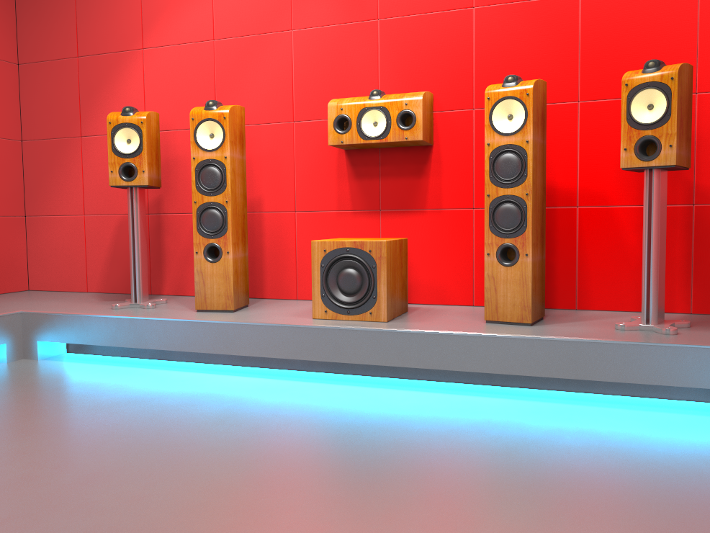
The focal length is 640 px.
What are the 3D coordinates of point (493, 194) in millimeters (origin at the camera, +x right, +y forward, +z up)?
(587, 2703, 303)

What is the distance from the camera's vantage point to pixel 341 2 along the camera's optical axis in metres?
3.41

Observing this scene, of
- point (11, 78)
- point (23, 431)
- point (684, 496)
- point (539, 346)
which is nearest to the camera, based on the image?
point (684, 496)

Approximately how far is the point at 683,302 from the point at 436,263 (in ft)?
3.84

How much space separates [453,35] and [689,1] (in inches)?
42.0

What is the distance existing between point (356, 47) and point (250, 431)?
2.16 m

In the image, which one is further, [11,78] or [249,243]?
[11,78]

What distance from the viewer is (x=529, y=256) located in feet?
8.68

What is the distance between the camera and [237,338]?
9.41ft

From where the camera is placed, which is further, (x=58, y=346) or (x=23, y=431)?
(x=58, y=346)

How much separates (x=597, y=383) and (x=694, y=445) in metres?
0.60

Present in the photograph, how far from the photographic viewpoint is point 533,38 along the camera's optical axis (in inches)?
122

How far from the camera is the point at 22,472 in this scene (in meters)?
1.81

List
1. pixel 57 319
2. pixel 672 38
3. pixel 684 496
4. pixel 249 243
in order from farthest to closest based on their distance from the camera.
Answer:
pixel 249 243
pixel 57 319
pixel 672 38
pixel 684 496

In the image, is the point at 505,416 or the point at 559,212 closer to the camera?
the point at 505,416

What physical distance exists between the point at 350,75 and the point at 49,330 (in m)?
2.05

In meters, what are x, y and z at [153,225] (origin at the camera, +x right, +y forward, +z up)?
(-1.24, 3.93, 0.26)

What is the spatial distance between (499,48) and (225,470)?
2.39 meters

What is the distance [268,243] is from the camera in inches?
144

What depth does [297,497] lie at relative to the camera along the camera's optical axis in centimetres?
163

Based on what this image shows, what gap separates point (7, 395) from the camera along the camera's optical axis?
8.63 feet

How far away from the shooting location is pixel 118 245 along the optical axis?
4035 millimetres

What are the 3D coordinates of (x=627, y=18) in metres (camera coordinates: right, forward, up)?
(1.26, 2.94, 1.14)
